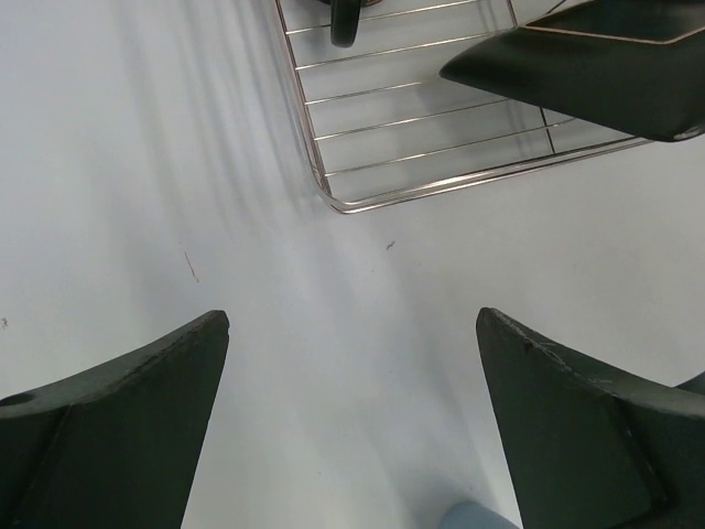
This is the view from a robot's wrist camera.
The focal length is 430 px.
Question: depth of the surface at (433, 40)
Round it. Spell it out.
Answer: thirty-eight centimetres

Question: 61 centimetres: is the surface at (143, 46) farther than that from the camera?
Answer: no

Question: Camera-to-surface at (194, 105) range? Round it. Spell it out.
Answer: thirty-five centimetres

